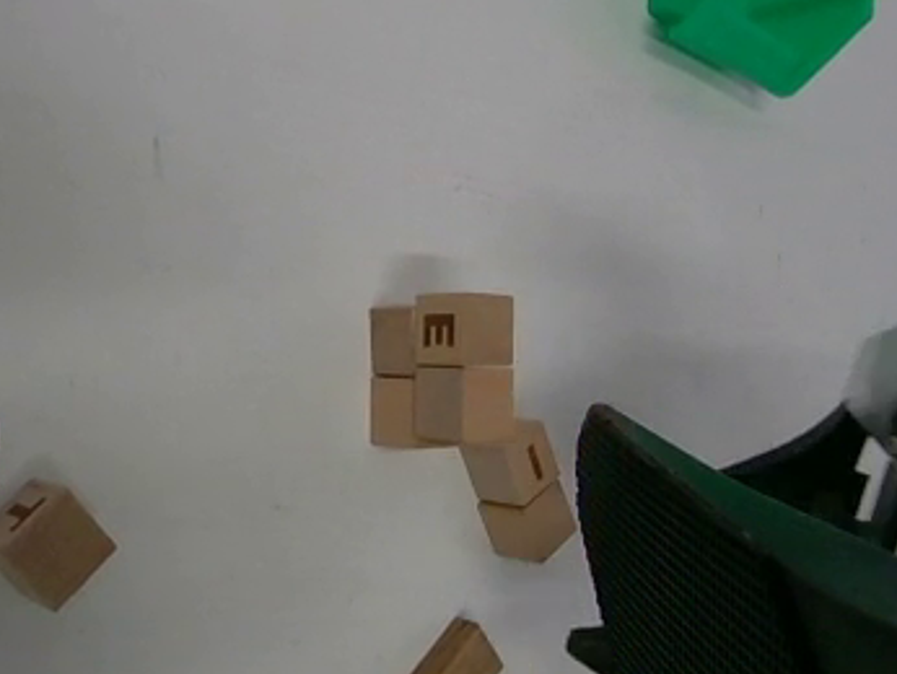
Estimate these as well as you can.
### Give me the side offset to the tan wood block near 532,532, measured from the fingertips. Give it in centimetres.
right 10.5 cm

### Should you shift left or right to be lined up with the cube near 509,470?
right

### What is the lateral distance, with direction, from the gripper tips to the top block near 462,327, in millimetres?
right 62 mm

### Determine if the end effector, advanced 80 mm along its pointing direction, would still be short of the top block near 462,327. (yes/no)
yes

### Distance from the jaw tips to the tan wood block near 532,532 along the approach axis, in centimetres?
about 13.6 cm

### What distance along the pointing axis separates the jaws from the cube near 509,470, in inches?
about 6.1 in

